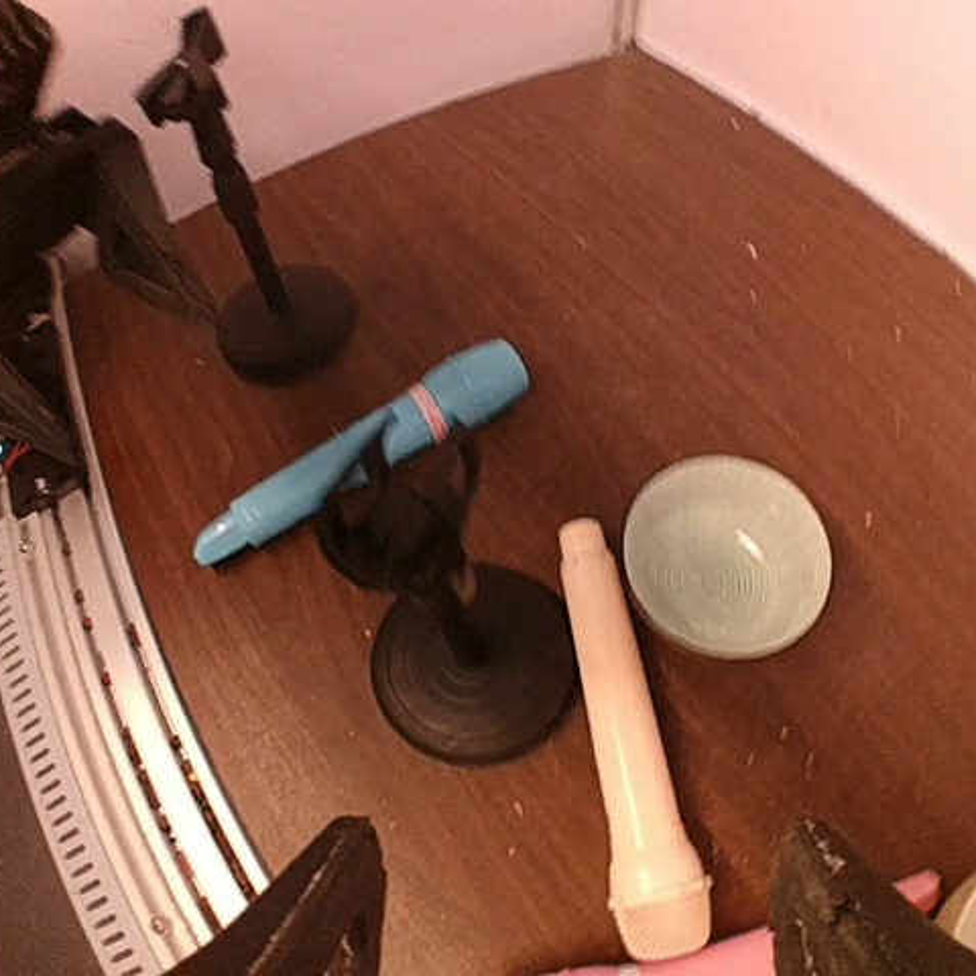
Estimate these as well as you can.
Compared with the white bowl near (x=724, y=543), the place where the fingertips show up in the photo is lower.
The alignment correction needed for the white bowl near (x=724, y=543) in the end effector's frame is 0.087 metres right and 0.096 metres down.
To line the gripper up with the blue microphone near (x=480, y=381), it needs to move 0.054 metres left.
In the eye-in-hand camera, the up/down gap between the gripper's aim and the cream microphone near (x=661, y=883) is 0.187 metres down.
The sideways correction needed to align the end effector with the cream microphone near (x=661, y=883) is 0.041 metres right.
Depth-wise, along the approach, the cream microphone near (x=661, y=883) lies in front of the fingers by 0.115 metres.
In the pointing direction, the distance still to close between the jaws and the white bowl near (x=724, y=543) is 0.271 metres.
